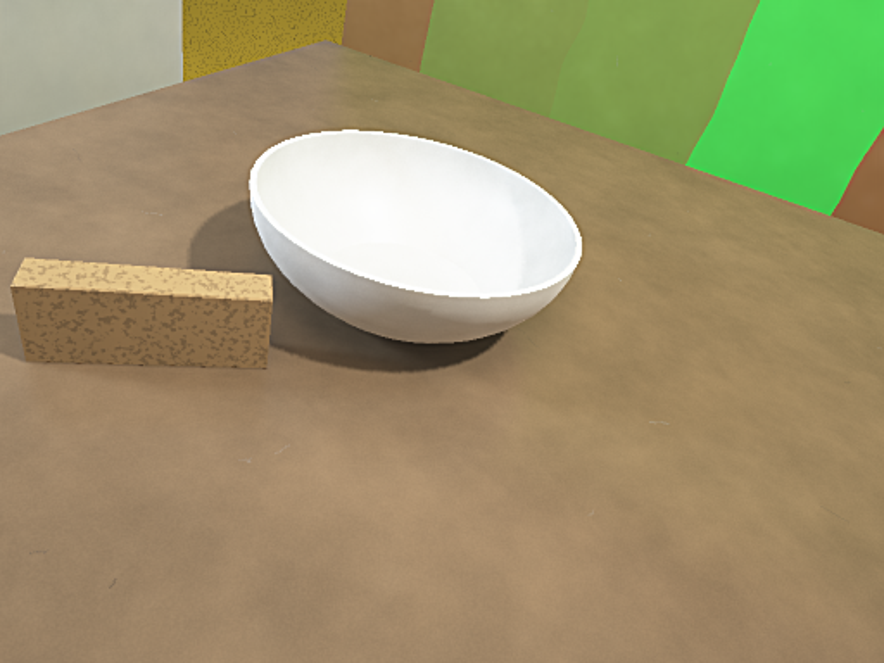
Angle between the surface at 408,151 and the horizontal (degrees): 82°
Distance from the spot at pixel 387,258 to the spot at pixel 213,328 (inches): 5.9 inches
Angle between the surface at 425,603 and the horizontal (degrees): 0°
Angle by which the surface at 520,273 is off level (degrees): 47°
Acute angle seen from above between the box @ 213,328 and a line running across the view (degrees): 12°
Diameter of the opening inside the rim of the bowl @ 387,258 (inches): 7.0 inches
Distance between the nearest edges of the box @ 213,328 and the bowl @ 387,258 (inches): 0.4 inches
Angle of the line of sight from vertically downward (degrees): 54°
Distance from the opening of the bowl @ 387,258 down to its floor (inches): 2.3 inches
